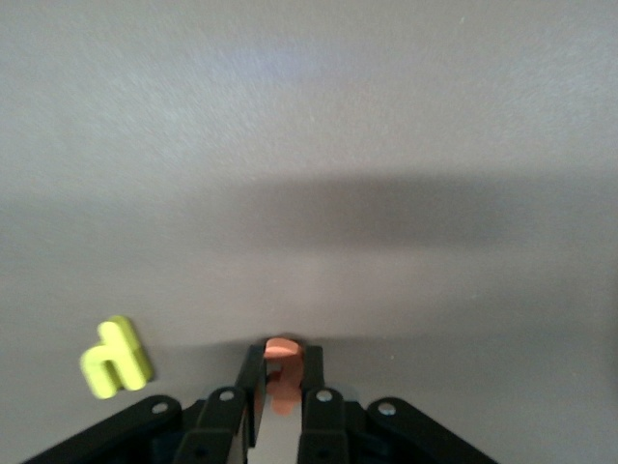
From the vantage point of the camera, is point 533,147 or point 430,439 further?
point 533,147

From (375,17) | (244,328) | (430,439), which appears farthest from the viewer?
(244,328)

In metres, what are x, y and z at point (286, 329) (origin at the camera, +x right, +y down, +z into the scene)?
(-0.011, 0.042, 0.163)

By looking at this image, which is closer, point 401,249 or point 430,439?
point 430,439

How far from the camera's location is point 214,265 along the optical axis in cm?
15.8

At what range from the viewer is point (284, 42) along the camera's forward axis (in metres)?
0.140

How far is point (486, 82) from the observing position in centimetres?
14.1

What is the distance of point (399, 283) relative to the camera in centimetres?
15.8

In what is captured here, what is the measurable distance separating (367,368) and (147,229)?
11.3 centimetres

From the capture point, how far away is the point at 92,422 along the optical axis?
0.175 m

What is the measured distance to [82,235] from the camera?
15.7 centimetres

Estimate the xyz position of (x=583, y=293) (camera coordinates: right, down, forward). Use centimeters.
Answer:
(11.6, 2.5, 15.7)

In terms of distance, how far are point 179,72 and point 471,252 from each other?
0.138 metres

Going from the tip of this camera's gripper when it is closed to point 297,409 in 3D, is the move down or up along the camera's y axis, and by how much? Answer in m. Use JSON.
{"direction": "down", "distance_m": 0.021}

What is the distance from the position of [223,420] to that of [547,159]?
0.492 feet

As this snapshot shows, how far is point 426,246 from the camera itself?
15.5 cm

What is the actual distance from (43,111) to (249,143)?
0.083 metres

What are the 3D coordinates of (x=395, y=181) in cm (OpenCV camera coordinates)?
(3.4, -2.1, 15.0)

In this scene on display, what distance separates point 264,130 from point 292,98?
0.016 m

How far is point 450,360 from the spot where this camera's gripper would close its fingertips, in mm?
72

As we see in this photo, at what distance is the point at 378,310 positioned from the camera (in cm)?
16.1

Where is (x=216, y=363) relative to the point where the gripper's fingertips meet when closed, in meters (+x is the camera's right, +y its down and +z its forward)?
(-0.032, -0.001, 0.004)

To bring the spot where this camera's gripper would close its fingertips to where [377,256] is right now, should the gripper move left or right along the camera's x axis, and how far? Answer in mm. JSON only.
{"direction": "right", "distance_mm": 38}

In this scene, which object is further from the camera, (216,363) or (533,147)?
(216,363)

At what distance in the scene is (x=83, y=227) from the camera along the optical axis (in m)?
0.156

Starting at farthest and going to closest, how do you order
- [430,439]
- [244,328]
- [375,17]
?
[244,328] → [375,17] → [430,439]

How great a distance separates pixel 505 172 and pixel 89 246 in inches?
6.88
